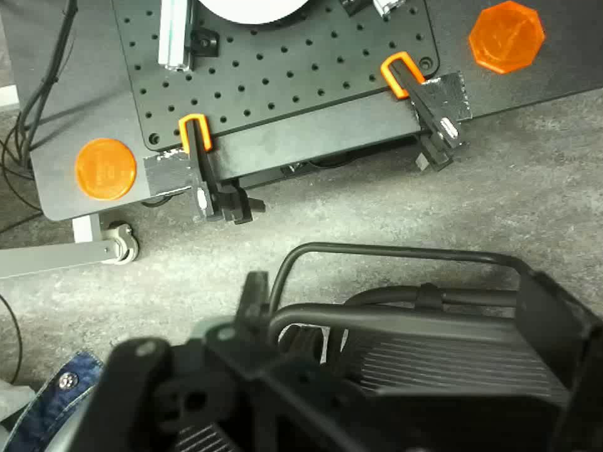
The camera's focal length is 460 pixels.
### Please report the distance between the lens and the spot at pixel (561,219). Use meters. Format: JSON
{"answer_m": 1.133}

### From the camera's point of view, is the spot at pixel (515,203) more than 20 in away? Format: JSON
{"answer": true}

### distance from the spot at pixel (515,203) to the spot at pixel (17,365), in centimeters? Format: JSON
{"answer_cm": 148.2}

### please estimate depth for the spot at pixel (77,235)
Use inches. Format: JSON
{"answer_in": 44.7}

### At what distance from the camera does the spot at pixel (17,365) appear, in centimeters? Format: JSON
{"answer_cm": 138.3}

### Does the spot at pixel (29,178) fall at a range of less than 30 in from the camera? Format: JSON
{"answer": false}

